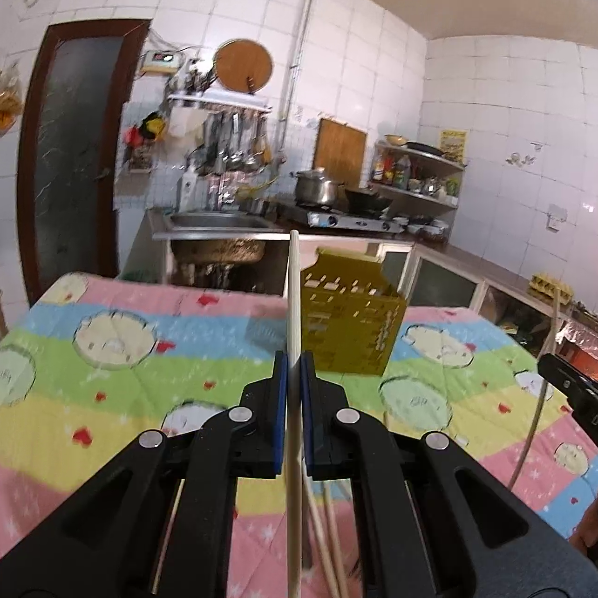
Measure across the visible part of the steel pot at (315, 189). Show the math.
Actual size ≈ 22.2 cm
Edges: (296, 184), (337, 188)
Size in pixels = √((337 − 296)² + (188 − 184)²) = 41 px
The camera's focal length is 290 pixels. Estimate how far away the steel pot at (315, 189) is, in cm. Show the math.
Distance from the camera = focal length × actual size / size in pixels = 290 × 22.2 / 41 = 157.0 cm
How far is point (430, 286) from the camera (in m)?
1.695
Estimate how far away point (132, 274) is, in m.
1.458
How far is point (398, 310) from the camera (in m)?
0.383
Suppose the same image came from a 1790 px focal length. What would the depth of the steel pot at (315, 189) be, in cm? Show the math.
Distance from the camera = focal length × actual size / size in pixels = 1790 × 22.2 / 41 = 969.2 cm
